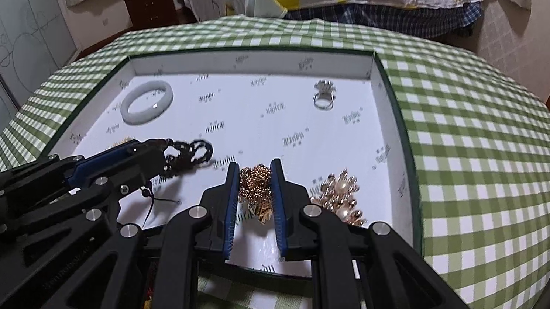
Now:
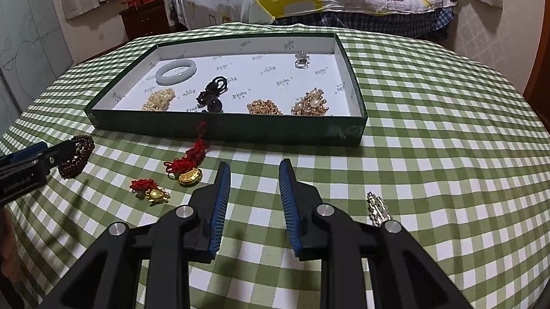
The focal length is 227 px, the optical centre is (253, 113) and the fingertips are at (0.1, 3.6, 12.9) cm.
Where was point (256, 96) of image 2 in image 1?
[251, 163]
